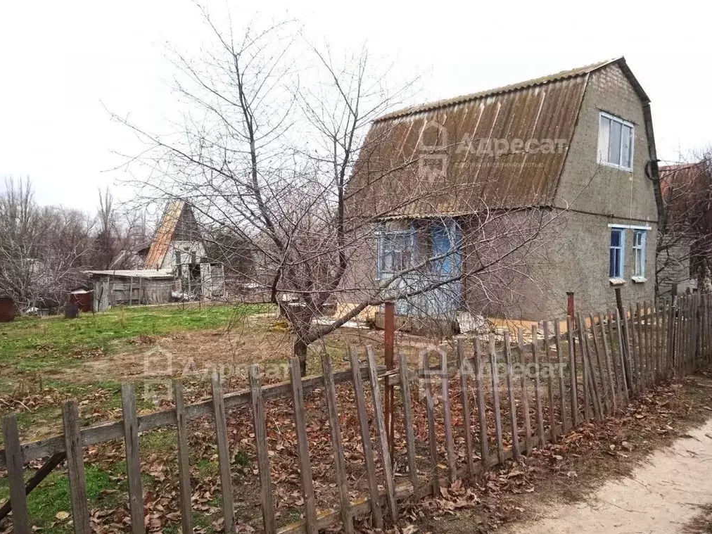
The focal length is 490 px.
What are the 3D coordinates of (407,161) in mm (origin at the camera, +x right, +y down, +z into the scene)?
(529, -1080, 4998)

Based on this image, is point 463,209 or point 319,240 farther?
point 463,209

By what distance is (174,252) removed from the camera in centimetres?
499

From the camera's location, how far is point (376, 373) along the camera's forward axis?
3582 mm

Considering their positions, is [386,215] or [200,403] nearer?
[200,403]

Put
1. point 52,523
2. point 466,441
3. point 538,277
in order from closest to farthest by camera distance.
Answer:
point 52,523 < point 466,441 < point 538,277

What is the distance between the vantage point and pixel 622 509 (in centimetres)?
384

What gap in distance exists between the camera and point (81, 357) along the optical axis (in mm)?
8609

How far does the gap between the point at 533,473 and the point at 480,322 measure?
152 centimetres

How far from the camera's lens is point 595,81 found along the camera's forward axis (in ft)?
39.4

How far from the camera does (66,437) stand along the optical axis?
2.37 m

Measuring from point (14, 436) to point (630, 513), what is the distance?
13.6 ft

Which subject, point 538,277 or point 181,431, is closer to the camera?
point 181,431

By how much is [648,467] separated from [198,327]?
10220 mm

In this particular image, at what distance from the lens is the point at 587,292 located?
41.0 ft

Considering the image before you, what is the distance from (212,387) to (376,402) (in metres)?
1.28

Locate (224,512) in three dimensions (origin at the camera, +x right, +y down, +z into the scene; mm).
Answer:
(-770, 1439, 2871)

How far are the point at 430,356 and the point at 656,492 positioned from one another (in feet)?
13.0

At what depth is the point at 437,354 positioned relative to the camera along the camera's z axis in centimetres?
765

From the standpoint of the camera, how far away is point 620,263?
13924 mm

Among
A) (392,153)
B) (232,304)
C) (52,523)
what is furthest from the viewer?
(392,153)

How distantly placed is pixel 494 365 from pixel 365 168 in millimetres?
2382

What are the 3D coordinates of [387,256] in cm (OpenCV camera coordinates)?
(35, -12, 541)
